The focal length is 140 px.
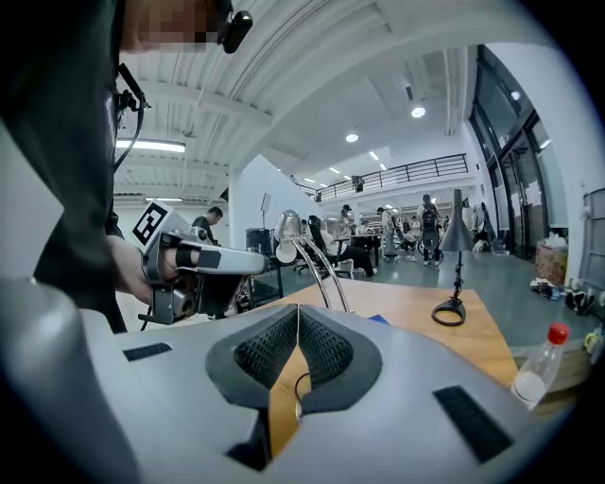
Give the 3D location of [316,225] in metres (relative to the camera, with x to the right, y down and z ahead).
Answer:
(0.246, -0.209, 2.308)

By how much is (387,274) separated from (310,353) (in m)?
2.89

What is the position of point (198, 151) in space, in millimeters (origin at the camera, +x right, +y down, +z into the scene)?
(-2051, -1725, 2224)

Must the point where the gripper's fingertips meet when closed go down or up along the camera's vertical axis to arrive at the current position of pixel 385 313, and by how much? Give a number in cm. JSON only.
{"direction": "down", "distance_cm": 26.9}

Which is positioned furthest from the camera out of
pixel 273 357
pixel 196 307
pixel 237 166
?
pixel 237 166

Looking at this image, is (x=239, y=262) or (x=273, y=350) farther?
(x=239, y=262)

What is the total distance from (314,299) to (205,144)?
10.079ft

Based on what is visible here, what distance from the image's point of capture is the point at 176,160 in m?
2.27

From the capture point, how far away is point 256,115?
5.096 ft

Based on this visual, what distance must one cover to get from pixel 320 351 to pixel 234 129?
9.133 ft

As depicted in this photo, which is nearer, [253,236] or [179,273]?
[179,273]

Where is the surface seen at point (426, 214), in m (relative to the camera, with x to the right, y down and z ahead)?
(1.988, -0.382, 1.818)

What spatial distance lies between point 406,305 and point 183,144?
9.981 feet

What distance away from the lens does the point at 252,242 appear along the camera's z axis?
3.23m

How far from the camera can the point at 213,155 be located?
8.161 ft

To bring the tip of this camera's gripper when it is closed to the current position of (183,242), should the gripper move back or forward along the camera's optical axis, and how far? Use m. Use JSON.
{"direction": "forward", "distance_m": 0.023}

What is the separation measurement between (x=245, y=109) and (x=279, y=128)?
0.54 m

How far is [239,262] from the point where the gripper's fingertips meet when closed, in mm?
71

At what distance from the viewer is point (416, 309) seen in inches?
19.17

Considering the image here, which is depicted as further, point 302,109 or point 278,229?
point 302,109

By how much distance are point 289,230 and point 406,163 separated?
6.19 metres

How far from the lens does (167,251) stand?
0.12 metres

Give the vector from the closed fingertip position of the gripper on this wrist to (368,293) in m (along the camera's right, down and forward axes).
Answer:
(0.388, 0.262, 0.633)

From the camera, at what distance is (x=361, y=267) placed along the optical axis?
2.43 meters

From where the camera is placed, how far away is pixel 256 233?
129.31 inches

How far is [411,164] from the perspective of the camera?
13.323 feet

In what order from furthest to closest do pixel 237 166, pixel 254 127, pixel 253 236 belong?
1. pixel 253 236
2. pixel 237 166
3. pixel 254 127
